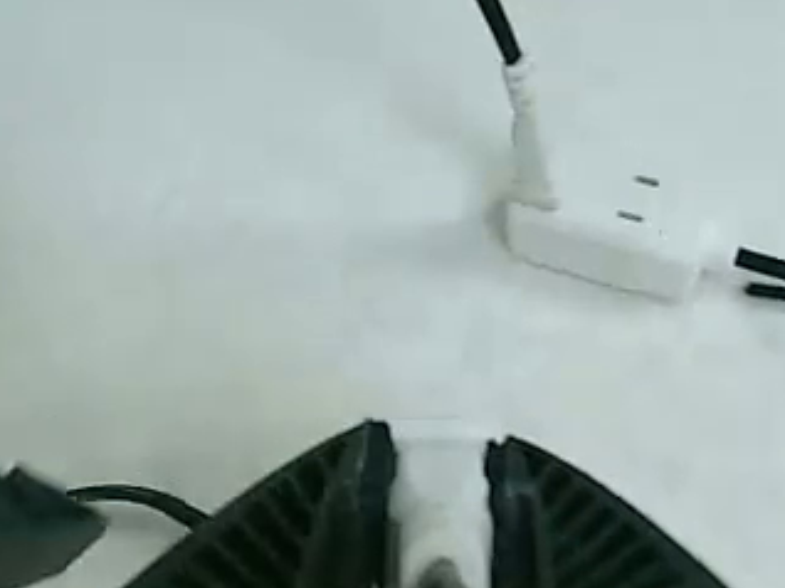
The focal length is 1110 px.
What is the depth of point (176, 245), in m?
0.306
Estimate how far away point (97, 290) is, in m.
0.299
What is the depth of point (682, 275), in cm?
27.9
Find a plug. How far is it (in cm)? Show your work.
Location: (623, 231)
Edge pixels: (513, 201), (712, 251)
Size in pixels = sqrt((712 - 513)^2 + (251 - 201)^2) = 205 px
True size: about 5.3 cm
Depth = focal length * true size / size in pixels = 1110 * 5.3 / 205 = 28.7 cm
